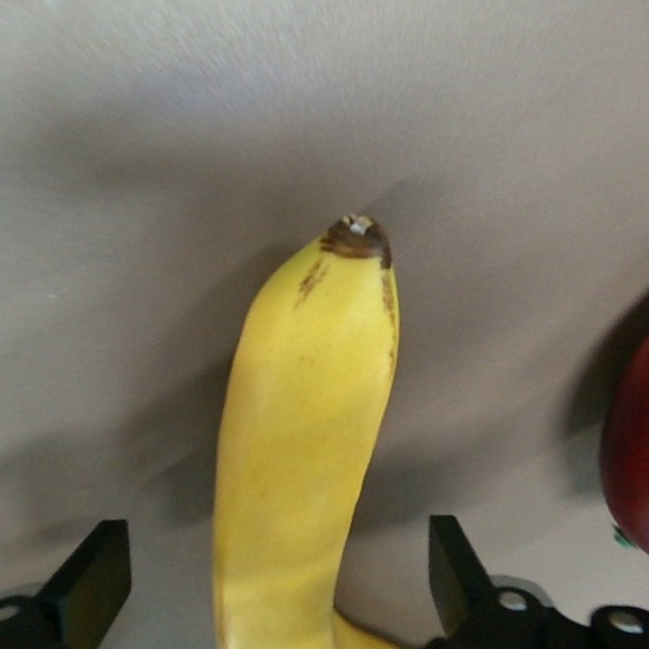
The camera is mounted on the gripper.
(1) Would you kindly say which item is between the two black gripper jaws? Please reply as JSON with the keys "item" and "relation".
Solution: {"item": "banana", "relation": "between the two black gripper jaws"}
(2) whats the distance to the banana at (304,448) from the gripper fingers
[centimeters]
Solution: about 6 cm
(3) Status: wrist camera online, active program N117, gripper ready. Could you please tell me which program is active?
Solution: Program N117
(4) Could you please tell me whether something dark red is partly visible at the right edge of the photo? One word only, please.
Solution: Yes
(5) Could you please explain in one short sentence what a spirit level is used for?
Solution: A spirit level is used to check whether a surface is perfectly horizontal or vertical.
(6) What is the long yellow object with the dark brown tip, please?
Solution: A banana
